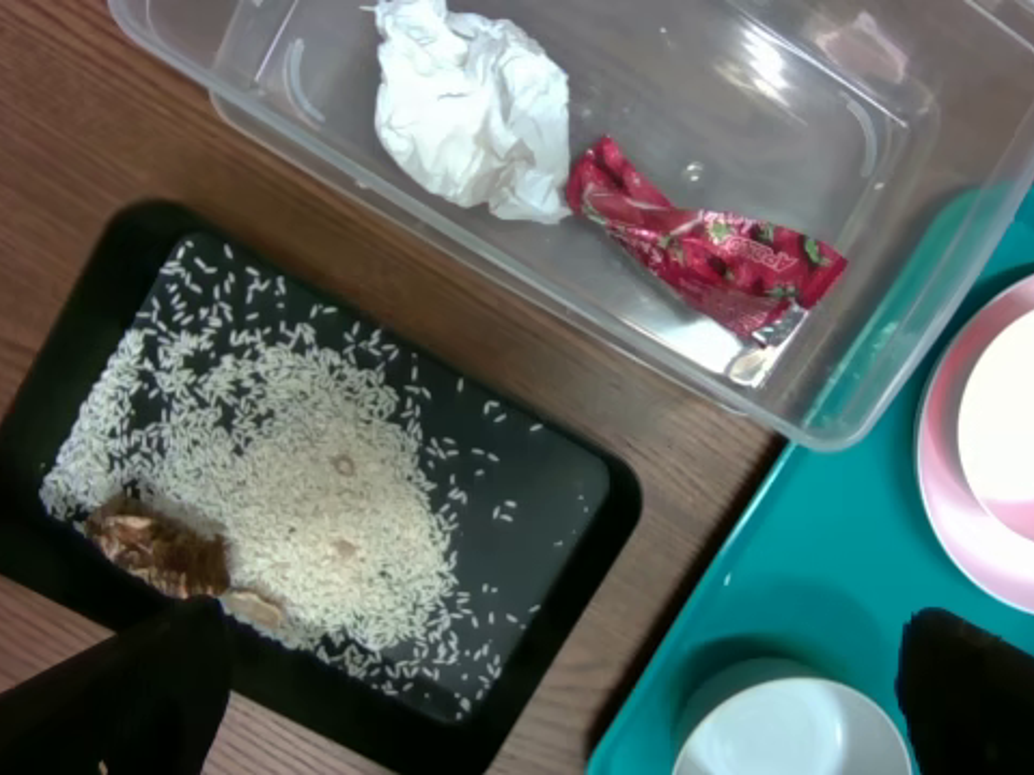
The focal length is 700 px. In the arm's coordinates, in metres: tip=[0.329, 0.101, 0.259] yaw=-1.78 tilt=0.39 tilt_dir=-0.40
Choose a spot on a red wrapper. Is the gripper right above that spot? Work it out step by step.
Red wrapper: pixel (746, 268)
Going straight down, the gripper lands at: (526, 416)
Offset right in the image ≈ 0.096 m
Offset up in the image ≈ 0.072 m
Image right, in the arm's axes = (cos(yaw), sin(yaw)) = (cos(-1.78), sin(-1.78)) = (-0.208, -0.978)
Image up, in the arm's axes = (-sin(yaw), cos(yaw)) = (0.978, -0.208)
Move = offset right · image right + offset up · image up = 0.096 · (-0.208, -0.978) + 0.072 · (0.978, -0.208) = (0.050, -0.109) m
Target = tip + move = (0.329, 0.101) + (0.050, -0.109) = (0.379, -0.008) m
Distance to move = √(0.050² + (-0.109)²) = 0.120 m
Lined up (within 0.02 m)? 0.120 ≥ 0.02, so no
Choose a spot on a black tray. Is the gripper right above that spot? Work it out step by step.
Black tray: pixel (539, 560)
Going straight down, the gripper lands at: (526, 416)
Offset right in the image ≈ 0.007 m
Offset up in the image ≈ -0.076 m
Image right, in the arm's axes = (cos(yaw), sin(yaw)) = (cos(-1.78), sin(-1.78)) = (-0.208, -0.978)
Image up, in the arm's axes = (-sin(yaw), cos(yaw)) = (0.978, -0.208)
Move = offset right · image right + offset up · image up = 0.007 · (-0.208, -0.978) + (-0.076) · (0.978, -0.208) = (-0.076, 0.009) m
Target = tip + move = (0.329, 0.101) + (-0.076, 0.009) = (0.253, 0.110) m
Distance to move = √((-0.076)² + 0.009²) = 0.077 m
Lined up (within 0.02 m)? 0.077 ≥ 0.02, so no
